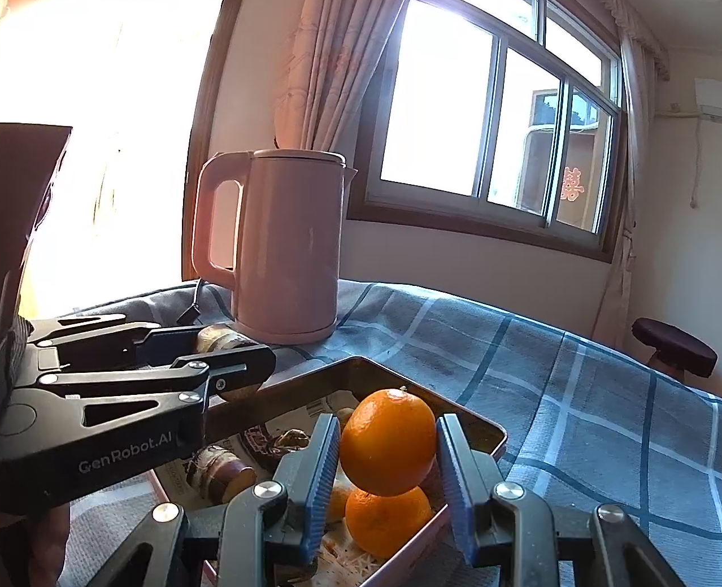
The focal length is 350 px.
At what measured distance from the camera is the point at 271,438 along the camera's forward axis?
238 mm

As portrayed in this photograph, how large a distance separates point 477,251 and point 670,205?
5.516ft

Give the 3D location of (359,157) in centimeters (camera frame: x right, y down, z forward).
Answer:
(-1.0, -46.9, 113.6)

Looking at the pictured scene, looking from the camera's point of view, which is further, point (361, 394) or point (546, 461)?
point (361, 394)

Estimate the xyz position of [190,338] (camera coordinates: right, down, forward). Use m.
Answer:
(-0.089, 0.021, 0.165)

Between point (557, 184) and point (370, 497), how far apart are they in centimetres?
190.2

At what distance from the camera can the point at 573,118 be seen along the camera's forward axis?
5.180 feet

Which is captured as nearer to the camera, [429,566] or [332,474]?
[332,474]

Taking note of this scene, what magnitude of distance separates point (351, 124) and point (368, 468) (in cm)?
114.9

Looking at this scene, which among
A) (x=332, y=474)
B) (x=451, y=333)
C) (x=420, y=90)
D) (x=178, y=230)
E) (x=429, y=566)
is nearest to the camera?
(x=332, y=474)

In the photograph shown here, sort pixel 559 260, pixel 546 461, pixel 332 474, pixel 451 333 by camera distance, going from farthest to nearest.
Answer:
pixel 559 260
pixel 451 333
pixel 546 461
pixel 332 474

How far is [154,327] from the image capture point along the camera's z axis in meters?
0.157

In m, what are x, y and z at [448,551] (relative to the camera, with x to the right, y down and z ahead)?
(0.050, 0.150, 0.157)

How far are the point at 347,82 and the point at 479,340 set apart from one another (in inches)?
35.29

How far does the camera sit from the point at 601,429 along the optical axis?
0.267m

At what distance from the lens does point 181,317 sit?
379 mm

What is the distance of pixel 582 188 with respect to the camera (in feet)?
5.854

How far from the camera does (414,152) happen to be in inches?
51.33

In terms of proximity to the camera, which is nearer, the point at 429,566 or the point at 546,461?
the point at 429,566

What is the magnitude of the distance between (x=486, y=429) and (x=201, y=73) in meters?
1.203

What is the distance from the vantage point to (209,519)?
6.6 centimetres

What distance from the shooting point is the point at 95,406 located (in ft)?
0.253

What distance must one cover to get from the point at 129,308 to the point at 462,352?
1.402ft
